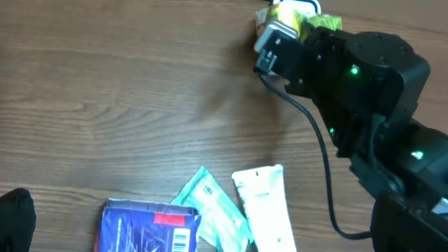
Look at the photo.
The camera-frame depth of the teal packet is 17 inches.
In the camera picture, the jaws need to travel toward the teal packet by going down.
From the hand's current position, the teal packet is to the right.
